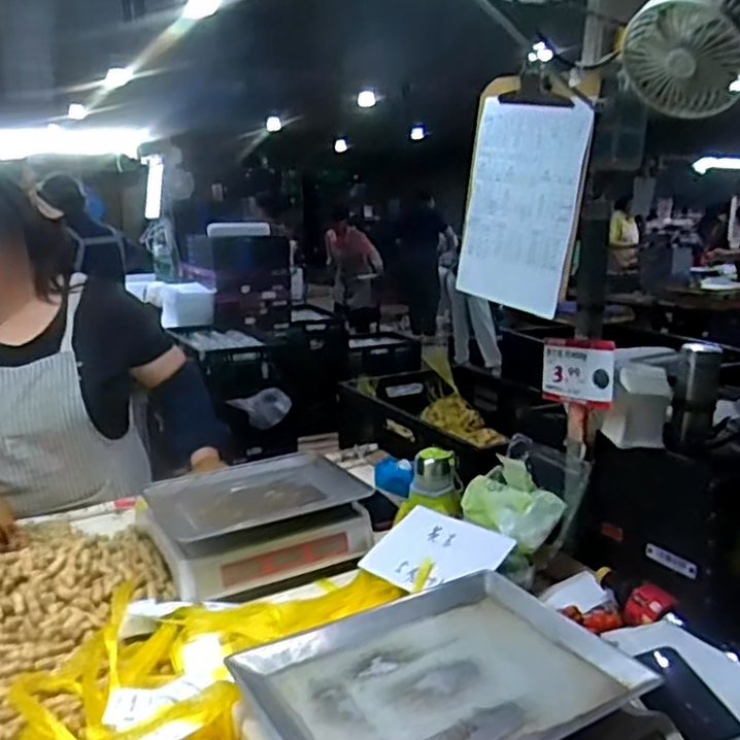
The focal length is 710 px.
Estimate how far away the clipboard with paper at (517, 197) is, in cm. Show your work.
Endpoints: (553, 75), (519, 309)
True size: about 34.1 cm
Size in the image = sqrt((553 - 519)^2 + (309 - 75)^2) = 236 px
Depth = focal length * true size / size in the image = 710 * 34.1 / 236 = 102.6 cm
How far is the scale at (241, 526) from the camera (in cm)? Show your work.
Endpoints: (148, 532), (373, 487)
True size: about 38.7 cm
Size in the image = sqrt((373 - 148)^2 + (532 - 487)^2) = 229 px
Depth = focal length * true size / size in the image = 710 * 38.7 / 229 = 120.0 cm
